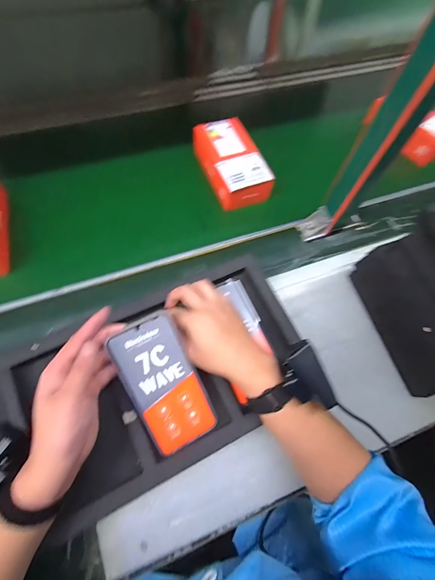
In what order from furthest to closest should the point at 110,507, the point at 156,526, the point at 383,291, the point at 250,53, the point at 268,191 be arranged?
1. the point at 250,53
2. the point at 268,191
3. the point at 383,291
4. the point at 156,526
5. the point at 110,507

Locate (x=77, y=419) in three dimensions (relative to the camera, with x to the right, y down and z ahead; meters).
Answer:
(-0.126, 0.116, 0.251)

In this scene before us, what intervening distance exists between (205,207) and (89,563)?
70.4 cm

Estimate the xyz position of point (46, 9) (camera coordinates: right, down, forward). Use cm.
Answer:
(-63.4, -103.6, 102.9)

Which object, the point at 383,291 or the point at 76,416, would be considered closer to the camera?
the point at 76,416

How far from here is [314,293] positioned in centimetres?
48.3

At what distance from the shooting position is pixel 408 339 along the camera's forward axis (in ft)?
1.359

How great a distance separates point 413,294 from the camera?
38.2cm

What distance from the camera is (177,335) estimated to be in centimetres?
33.0

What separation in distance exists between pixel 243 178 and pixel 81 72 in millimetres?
1169

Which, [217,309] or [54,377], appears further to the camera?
[217,309]

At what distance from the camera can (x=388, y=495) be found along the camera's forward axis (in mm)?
290

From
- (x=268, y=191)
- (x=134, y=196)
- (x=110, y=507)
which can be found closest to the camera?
(x=110, y=507)

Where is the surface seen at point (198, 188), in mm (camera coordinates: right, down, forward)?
(-51, -271, 741)

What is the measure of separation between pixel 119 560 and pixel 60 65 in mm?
1578

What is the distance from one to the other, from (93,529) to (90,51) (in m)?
1.574

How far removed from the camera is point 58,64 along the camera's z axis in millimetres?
1142

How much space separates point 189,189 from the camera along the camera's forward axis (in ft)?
2.413

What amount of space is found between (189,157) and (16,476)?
0.698 meters

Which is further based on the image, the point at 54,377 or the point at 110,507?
the point at 110,507

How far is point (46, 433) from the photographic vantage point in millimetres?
249

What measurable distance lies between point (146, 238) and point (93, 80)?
985 millimetres

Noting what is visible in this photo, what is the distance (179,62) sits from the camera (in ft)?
3.470
